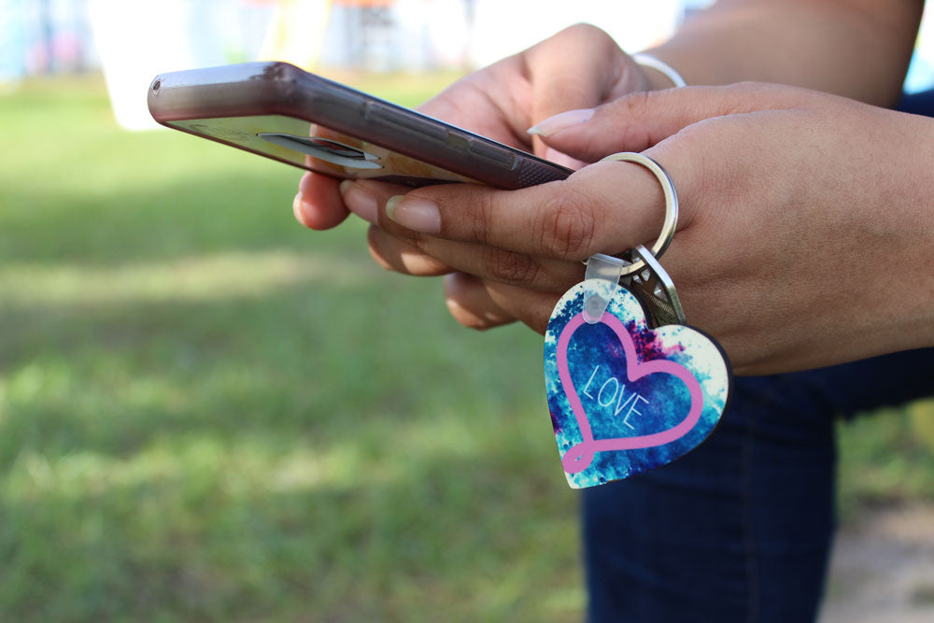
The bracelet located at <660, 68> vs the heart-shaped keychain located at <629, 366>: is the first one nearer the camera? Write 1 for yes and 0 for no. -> 0
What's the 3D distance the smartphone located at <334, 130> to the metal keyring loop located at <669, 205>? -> I'd say 9.1 cm.
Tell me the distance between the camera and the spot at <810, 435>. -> 53.8 cm from the camera.
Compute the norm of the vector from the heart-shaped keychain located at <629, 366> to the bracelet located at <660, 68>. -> Straight line: 17.2 cm.
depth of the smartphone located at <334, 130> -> About 32.7 cm from the camera.
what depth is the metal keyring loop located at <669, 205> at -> Depth: 35.3 cm.
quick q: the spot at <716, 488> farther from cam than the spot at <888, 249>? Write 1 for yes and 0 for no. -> 1
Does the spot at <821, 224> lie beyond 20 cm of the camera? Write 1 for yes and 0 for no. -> 1
